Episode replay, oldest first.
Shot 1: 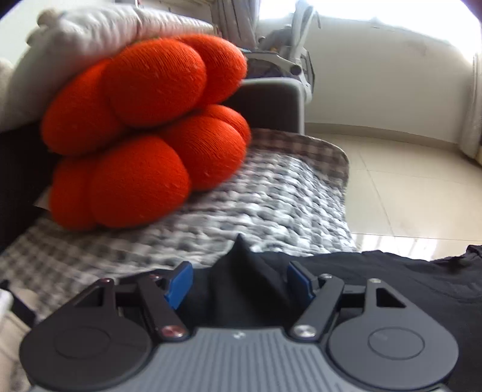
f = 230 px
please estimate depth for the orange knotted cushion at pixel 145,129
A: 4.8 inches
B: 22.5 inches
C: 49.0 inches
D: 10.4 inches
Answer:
D
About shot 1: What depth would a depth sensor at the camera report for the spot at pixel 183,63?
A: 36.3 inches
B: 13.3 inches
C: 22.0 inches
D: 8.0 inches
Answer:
D
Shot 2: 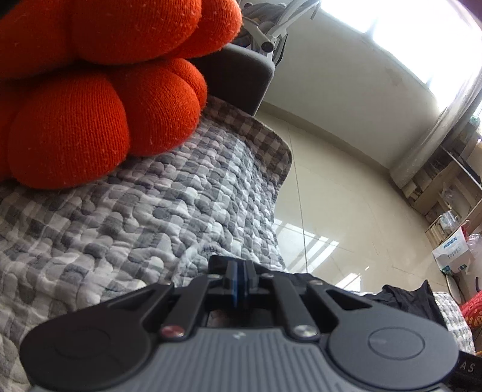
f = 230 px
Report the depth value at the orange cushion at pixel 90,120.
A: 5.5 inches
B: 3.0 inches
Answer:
A
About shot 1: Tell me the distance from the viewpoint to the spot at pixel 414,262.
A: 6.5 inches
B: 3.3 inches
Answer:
A
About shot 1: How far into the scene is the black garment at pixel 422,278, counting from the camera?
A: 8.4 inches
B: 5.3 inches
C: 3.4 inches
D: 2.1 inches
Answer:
B
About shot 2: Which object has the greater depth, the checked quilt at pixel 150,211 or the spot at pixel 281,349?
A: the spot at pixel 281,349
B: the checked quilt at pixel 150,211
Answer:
B
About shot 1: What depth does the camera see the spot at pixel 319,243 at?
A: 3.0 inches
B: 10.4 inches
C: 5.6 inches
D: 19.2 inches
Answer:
B
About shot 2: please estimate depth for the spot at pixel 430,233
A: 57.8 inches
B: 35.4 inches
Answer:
A
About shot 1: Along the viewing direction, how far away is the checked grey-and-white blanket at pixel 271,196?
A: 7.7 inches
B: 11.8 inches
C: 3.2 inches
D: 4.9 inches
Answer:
B
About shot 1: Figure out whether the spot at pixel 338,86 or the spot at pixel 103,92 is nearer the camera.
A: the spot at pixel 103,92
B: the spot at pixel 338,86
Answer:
A
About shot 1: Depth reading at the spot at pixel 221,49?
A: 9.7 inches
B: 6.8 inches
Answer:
A
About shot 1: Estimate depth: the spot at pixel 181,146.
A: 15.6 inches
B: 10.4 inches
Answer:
B
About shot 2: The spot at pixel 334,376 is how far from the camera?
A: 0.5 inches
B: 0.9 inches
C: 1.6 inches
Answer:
C
